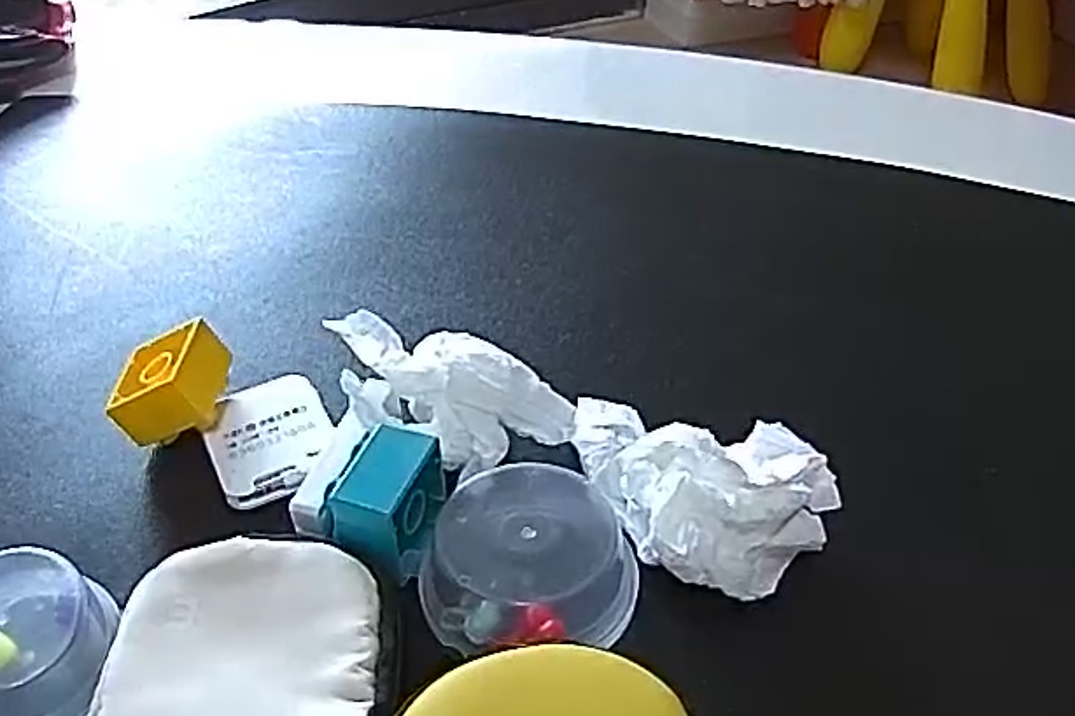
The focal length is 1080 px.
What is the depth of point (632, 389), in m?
0.355
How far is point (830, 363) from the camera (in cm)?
35.8
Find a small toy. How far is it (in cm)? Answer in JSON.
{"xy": [174, 389], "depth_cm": 32.4}
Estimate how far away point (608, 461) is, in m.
0.316
